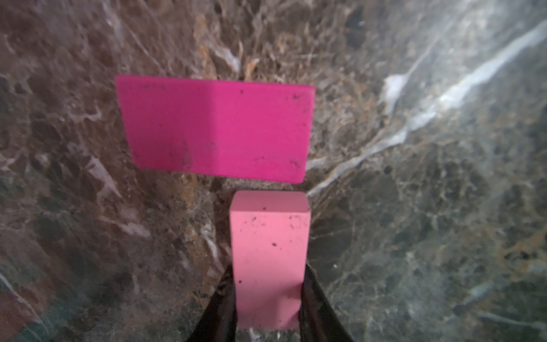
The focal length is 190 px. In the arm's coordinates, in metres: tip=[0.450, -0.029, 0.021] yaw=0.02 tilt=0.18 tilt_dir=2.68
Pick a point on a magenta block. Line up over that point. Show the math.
Magenta block: at (216, 130)
Going straight down, the gripper lands at: (268, 274)
Gap right in the picture: about -0.014 m
Gap up in the picture: about 0.069 m
Picture right, in the arm's axes = (cos(yaw), sin(yaw)) = (cos(0.02), sin(0.02)) = (1.000, 0.020)
Picture up, in the arm's axes = (-sin(yaw), cos(yaw)) = (-0.020, 1.000)
Move = gap right * picture right + gap up * picture up = -0.014 * (1.000, 0.020) + 0.069 * (-0.020, 1.000) = (-0.015, 0.069) m
Goal = tip + move = (0.450, -0.029) + (-0.015, 0.069) = (0.435, 0.040) m
Distance to move = sqrt((-0.015)^2 + 0.069^2) = 0.071 m
Lined up before the move (within 0.02 m)? 0.071 >= 0.02, so no
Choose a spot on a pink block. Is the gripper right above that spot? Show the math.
Pink block: at (268, 251)
Going straight down, the gripper lands at: (268, 274)
Gap right in the picture: about 0.003 m
Gap up in the picture: about 0.026 m
Picture right, in the arm's axes = (cos(yaw), sin(yaw)) = (cos(0.02), sin(0.02)) = (1.000, 0.020)
Picture up, in the arm's axes = (-sin(yaw), cos(yaw)) = (-0.020, 1.000)
Move = gap right * picture right + gap up * picture up = 0.003 * (1.000, 0.020) + 0.026 * (-0.020, 1.000) = (0.002, 0.026) m
Goal = tip + move = (0.450, -0.029) + (0.002, 0.026) = (0.452, -0.003) m
Distance to move = sqrt(0.002^2 + 0.026^2) = 0.026 m
Lined up (within 0.02 m)? 0.026 >= 0.02, so no
